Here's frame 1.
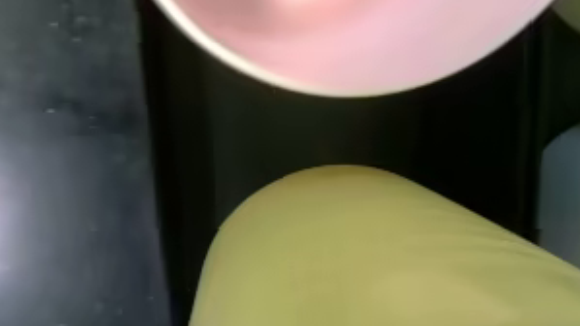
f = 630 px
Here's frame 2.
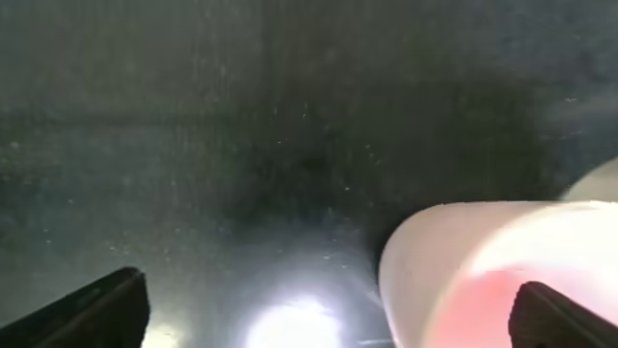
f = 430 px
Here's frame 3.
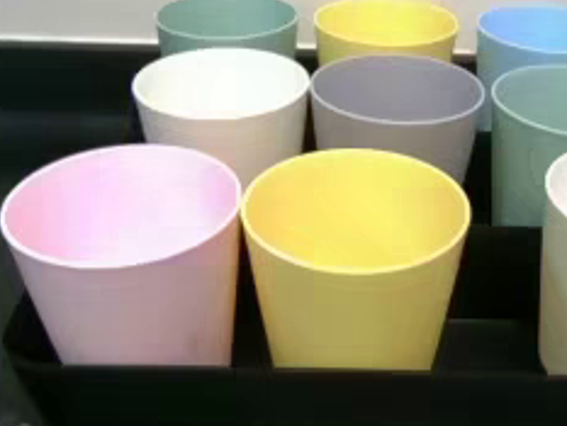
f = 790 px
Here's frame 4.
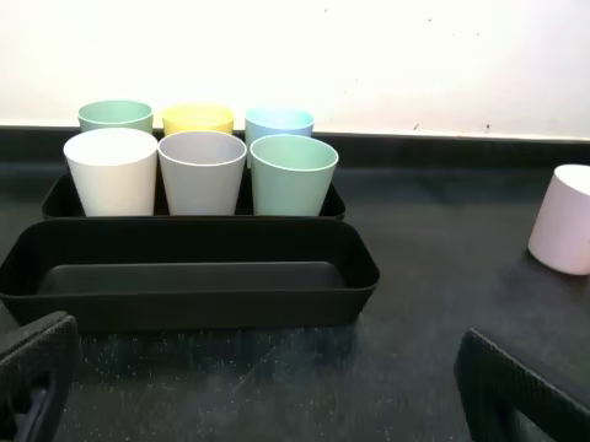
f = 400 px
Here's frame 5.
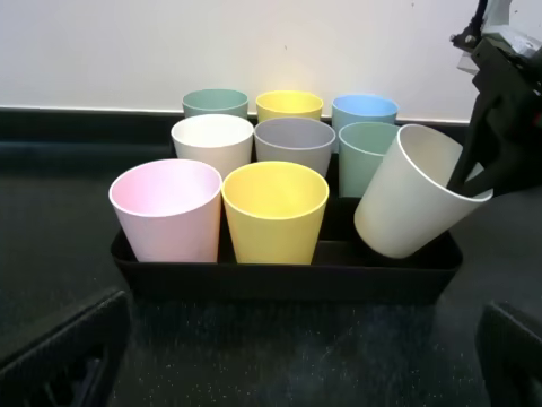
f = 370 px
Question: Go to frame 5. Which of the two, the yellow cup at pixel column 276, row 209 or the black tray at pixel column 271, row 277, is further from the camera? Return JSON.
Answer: {"value": "yellow cup"}

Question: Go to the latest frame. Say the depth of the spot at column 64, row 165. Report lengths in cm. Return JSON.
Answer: {"value_cm": 45.8}

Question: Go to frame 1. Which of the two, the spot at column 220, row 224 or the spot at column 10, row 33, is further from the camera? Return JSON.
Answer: {"value": "spot at column 220, row 224"}

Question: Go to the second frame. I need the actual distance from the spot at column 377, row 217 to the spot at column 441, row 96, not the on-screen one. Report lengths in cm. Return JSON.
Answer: {"value_cm": 5.4}

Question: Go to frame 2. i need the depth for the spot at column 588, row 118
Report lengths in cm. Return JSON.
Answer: {"value_cm": 17.7}

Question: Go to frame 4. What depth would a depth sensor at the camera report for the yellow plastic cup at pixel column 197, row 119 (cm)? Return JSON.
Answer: {"value_cm": 40.6}

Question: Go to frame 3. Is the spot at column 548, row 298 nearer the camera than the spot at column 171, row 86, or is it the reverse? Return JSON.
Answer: {"value": "spot at column 548, row 298"}

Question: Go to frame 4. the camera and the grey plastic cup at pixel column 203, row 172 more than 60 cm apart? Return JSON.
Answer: {"value": false}

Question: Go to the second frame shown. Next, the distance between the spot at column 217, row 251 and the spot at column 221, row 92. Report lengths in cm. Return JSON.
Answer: {"value_cm": 5.9}

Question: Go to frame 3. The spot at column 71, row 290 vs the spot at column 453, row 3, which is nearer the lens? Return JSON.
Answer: {"value": "spot at column 71, row 290"}

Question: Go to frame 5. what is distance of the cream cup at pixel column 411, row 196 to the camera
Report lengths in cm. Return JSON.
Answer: {"value_cm": 23.4}

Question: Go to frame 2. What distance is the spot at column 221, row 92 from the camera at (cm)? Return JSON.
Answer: {"value_cm": 15.6}

